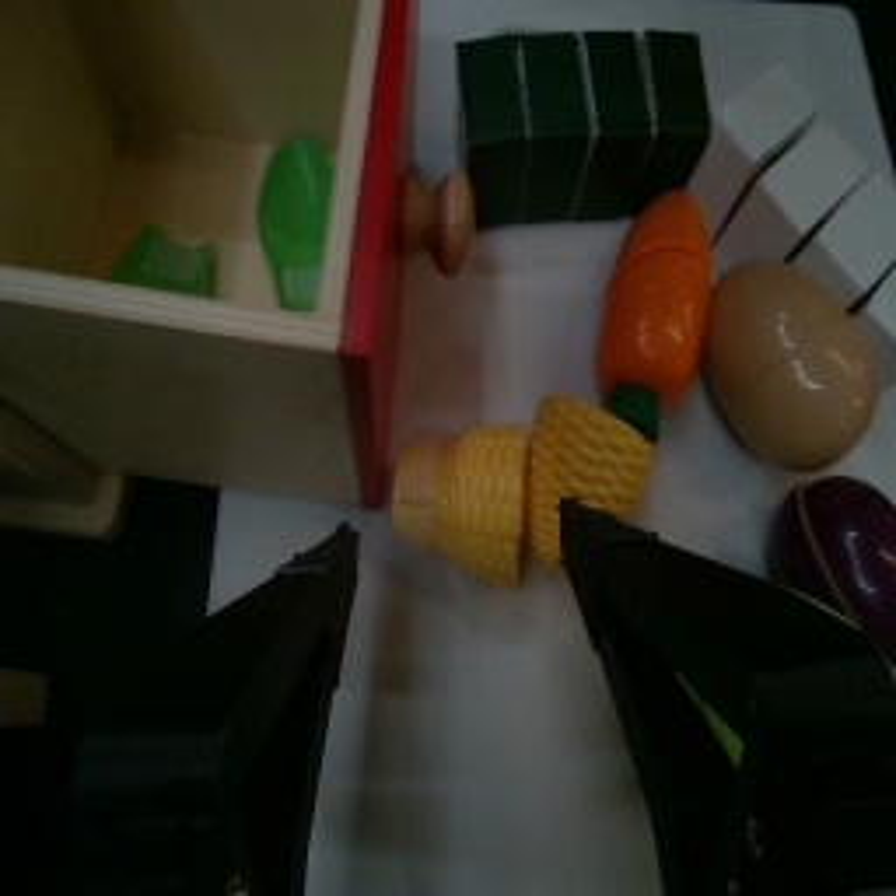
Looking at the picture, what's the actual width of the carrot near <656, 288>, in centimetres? About 3 centimetres.
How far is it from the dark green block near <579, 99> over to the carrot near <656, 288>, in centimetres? About 6 centimetres.
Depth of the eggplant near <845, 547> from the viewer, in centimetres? About 15 centimetres.
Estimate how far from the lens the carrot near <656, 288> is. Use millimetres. About 172 millimetres.
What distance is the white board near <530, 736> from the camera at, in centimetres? About 17 centimetres.
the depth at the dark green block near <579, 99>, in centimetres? About 18 centimetres.
